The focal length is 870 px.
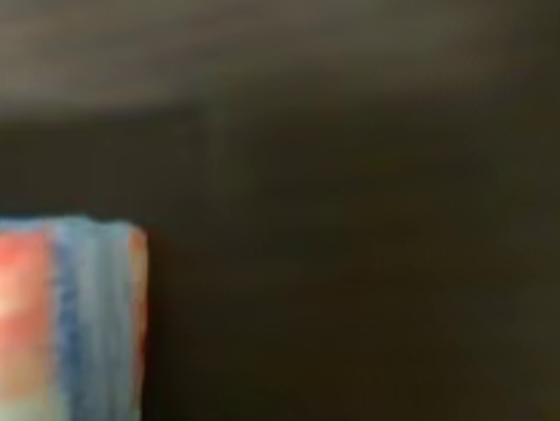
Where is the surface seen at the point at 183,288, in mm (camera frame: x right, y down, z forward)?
(-12, 9, 102)

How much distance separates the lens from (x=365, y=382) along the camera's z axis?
3.98 inches

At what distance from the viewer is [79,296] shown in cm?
8.1

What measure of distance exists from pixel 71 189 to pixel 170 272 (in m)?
0.016

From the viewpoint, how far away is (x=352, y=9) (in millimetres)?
101

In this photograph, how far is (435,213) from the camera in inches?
3.96

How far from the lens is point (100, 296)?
85 millimetres

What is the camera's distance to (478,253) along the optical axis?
100mm

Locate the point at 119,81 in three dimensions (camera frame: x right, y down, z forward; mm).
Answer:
(-19, -15, 103)

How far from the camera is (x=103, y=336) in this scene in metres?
0.085

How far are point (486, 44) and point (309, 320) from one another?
0.037 metres

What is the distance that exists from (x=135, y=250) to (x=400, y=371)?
33 millimetres

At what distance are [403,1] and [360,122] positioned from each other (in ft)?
0.047

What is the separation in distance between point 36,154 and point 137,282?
0.070 ft

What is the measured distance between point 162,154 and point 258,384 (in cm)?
2.9

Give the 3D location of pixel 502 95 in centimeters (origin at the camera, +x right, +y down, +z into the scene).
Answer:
(2.4, -1.3, 10.0)

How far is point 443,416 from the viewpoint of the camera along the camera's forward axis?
100 mm

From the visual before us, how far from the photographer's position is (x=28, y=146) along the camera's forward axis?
4.07 inches
